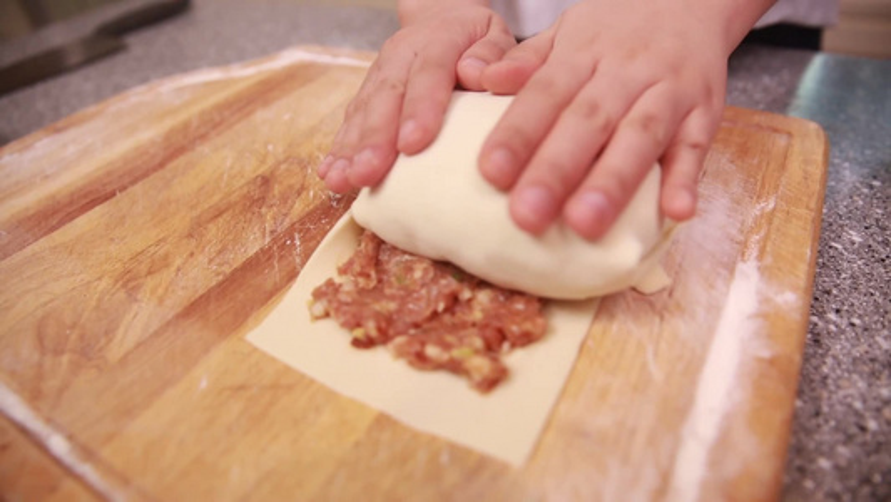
1. How long is the white dough ball from one end to the other? Report lengths in inches. A rough figure will do. Return JSON.
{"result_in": 6}
2. What's the z-distance of the ground meat filling from the camera? Report lengths in inches. A rough figure will do. Return JSON.
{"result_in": 14}
3. Could you estimate how far the white dough ball is from the camera? Report lengths in inches. A rough figure will do. Return JSON.
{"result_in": 13}
